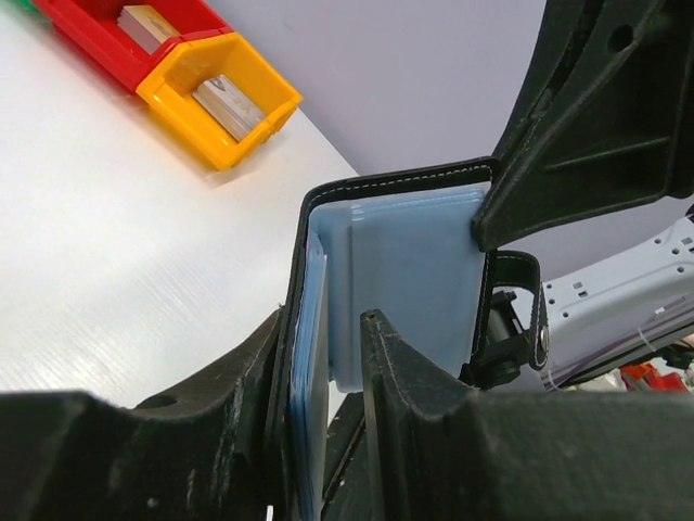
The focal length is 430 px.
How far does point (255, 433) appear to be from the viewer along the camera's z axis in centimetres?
9.1

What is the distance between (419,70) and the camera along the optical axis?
2.225 ft

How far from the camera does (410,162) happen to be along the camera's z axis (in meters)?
0.742

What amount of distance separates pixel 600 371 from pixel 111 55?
0.840 metres

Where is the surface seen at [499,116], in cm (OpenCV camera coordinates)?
(23.6, -23.5, 66.6)

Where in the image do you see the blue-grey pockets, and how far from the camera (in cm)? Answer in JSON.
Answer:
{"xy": [412, 250], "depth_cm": 16.2}

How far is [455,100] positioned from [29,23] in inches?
21.84

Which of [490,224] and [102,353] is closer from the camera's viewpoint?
[490,224]

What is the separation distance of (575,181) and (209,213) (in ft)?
1.208

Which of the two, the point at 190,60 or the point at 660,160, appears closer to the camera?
the point at 660,160

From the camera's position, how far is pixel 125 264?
0.347 m

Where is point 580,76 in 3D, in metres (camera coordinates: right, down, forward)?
(0.080, -0.065, 0.145)

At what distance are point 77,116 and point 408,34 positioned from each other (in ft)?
1.614

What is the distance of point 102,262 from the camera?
335 mm

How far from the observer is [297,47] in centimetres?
72.9

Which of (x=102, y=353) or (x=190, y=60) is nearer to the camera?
(x=102, y=353)

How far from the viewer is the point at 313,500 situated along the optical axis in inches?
4.46

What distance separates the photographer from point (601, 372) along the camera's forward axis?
72.8 cm
